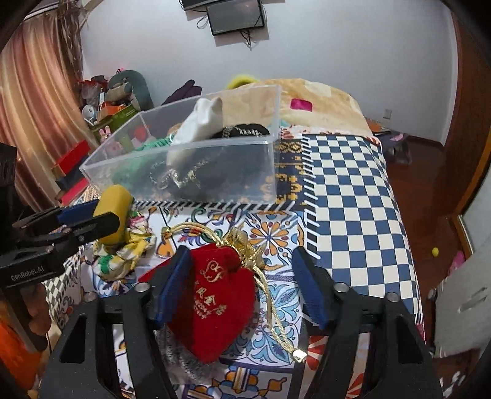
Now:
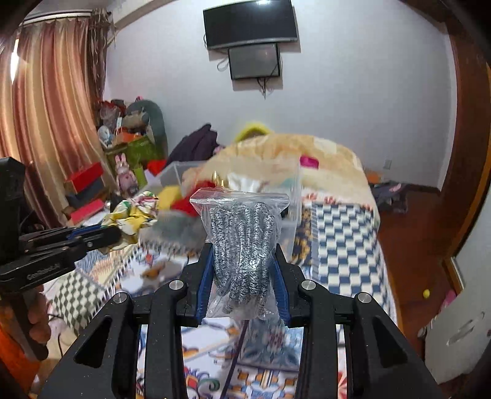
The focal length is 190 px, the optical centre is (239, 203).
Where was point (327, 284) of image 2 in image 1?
[329, 234]
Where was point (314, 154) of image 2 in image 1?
[306, 97]
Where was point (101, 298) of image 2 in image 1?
[68, 274]
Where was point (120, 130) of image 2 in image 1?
[104, 104]
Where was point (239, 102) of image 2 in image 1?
[224, 57]
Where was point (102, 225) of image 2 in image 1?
moved
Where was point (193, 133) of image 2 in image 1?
[176, 92]
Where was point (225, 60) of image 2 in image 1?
[204, 17]
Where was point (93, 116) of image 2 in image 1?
[75, 98]
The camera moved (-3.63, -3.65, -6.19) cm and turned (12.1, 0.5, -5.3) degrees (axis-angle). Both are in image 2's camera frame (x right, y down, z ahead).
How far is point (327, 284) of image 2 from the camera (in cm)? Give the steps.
In image 1: (329, 234)
Lens distortion: too large to triangulate
Depth by eye ≈ 19.8 cm
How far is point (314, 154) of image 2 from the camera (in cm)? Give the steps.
In image 1: (306, 97)
Lens distortion: too large to triangulate
Depth by eye ≈ 76.1 cm
